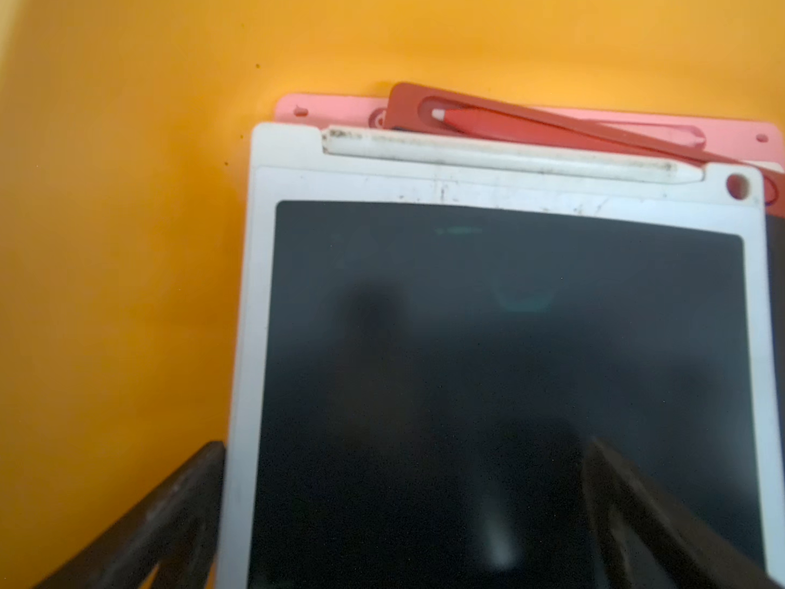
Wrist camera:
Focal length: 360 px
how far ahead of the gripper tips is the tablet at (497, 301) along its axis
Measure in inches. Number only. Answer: 1
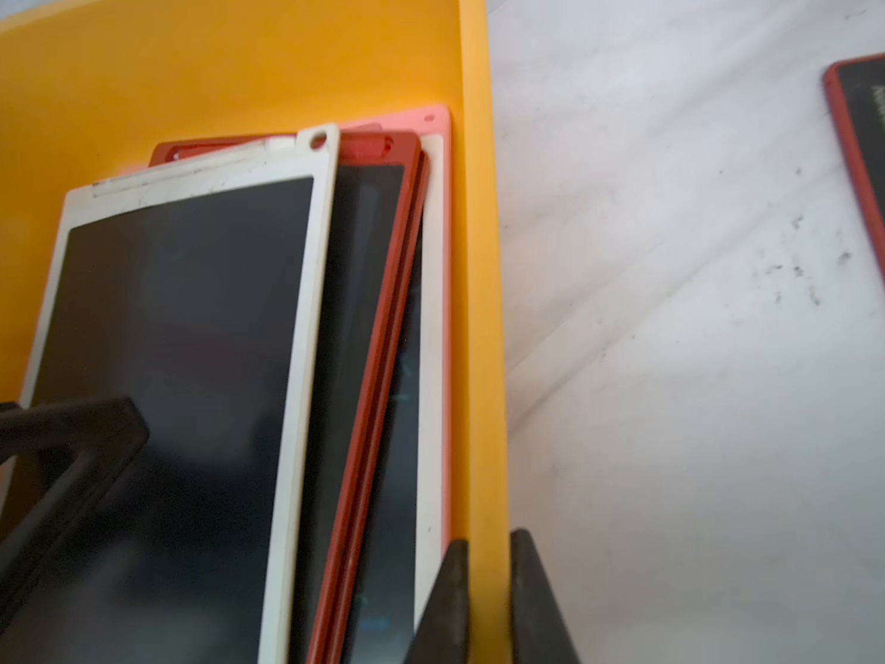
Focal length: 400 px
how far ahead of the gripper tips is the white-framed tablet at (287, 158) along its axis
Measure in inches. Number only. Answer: 4
